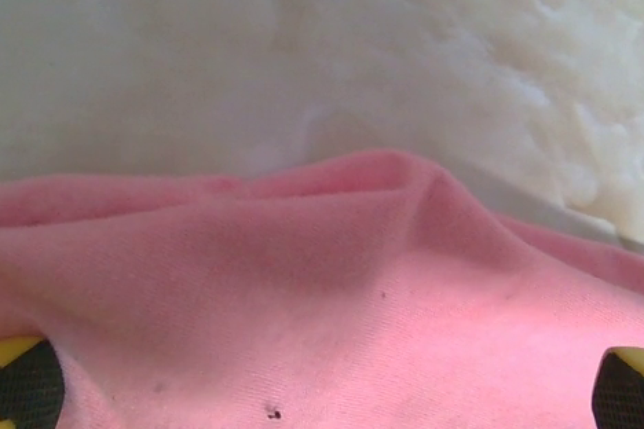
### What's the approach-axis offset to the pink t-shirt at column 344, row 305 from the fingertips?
1.9 cm

